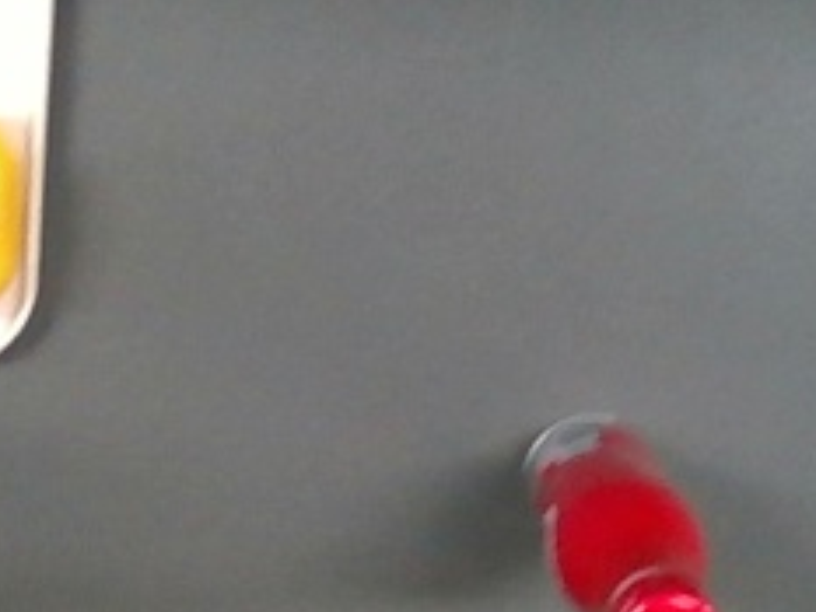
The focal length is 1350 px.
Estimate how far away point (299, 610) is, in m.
0.591
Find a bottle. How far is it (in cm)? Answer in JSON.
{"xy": [625, 547], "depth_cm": 42.9}
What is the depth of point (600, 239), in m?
0.554
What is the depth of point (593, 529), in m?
0.448
